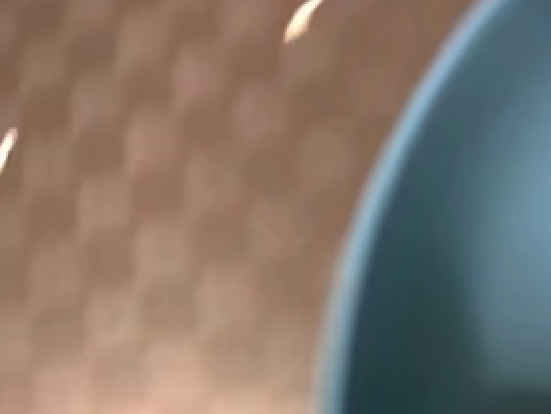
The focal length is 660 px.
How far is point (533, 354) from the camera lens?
0.11 metres

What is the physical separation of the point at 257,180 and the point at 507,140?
0.174 feet

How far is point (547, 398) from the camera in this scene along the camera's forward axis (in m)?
0.11

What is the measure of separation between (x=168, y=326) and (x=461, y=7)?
0.09m

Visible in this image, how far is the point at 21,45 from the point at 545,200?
127 mm

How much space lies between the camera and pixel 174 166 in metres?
0.15

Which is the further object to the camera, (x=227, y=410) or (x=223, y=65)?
(x=223, y=65)

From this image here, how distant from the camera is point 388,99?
13.8 centimetres

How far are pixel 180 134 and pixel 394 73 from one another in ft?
0.16

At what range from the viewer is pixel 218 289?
136mm

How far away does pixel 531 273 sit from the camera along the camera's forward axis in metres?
0.11

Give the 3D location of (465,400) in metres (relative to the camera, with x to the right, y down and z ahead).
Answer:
(0.031, 0.032, 0.103)

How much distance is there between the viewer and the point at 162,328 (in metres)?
0.14

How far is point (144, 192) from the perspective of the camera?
0.481ft

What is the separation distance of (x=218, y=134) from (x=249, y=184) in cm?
1.4

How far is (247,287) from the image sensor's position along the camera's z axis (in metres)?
0.13

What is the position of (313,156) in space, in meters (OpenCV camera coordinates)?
(0.008, -0.010, 0.139)

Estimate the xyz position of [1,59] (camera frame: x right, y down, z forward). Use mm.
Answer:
(-65, -35, 167)

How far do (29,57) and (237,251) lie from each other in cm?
7.3
